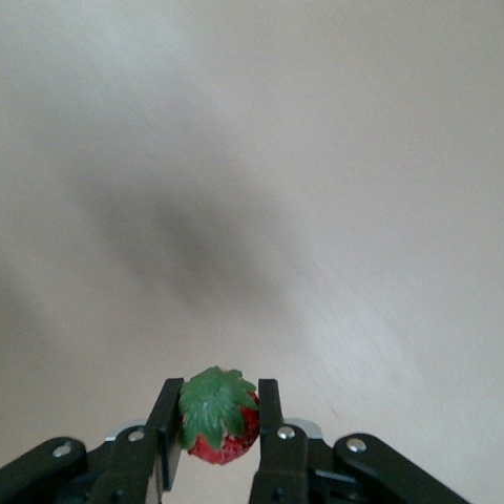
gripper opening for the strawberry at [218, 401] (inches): 1.0
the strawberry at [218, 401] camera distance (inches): 5.1
